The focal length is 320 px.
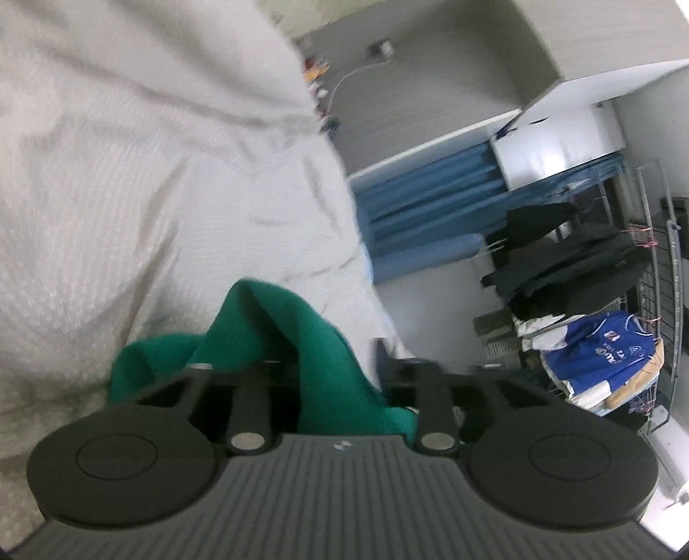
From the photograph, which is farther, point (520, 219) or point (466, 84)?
point (520, 219)

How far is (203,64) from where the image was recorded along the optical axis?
0.824 feet

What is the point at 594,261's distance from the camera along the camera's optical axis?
3.578 feet

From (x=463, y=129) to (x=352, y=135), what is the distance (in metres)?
0.47

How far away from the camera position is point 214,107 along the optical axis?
0.32m

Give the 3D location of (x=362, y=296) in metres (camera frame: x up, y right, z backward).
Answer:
(-0.043, 0.031, -0.605)

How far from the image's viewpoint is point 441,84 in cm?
113.9

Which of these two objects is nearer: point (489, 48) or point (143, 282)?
point (143, 282)

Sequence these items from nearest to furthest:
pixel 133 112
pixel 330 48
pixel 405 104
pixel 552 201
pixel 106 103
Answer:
pixel 106 103 < pixel 133 112 < pixel 330 48 < pixel 405 104 < pixel 552 201

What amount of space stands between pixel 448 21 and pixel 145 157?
1.35 m

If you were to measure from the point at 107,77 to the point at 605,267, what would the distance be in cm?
162.0

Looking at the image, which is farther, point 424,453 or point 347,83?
point 347,83

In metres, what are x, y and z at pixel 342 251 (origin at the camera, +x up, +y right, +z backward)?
(0.039, -0.006, -0.579)

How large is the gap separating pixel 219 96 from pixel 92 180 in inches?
8.37

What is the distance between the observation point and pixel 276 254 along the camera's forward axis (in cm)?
39.4

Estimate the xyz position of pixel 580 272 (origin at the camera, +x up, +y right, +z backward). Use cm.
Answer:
(0.4, 100.7, -112.2)

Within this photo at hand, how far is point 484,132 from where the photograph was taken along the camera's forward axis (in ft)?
4.54

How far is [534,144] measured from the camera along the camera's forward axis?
1.75 metres

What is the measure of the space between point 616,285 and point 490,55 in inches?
43.73

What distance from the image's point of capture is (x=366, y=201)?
2.15m

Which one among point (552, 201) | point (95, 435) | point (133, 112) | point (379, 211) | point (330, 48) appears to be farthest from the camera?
point (379, 211)

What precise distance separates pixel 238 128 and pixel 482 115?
1129 millimetres

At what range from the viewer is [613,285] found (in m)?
1.01
